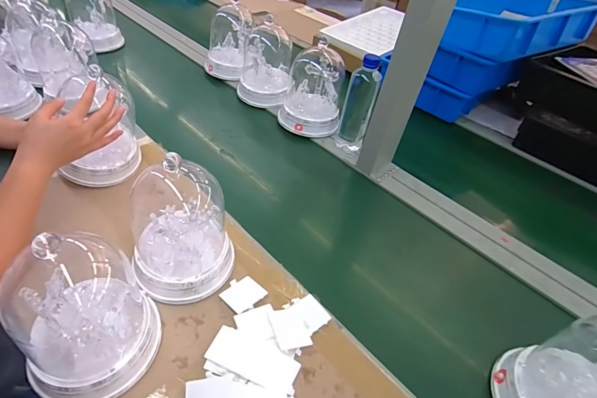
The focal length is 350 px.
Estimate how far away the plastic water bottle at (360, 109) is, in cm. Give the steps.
Edge pixels: (374, 54), (343, 150)
Actual size ≈ 21.7 cm
Size in the image = sqrt((374 - 343)^2 + (150 - 54)^2) = 101 px
Distance = focal length * actual size / size in the image = 350 * 21.7 / 101 = 75.2 cm
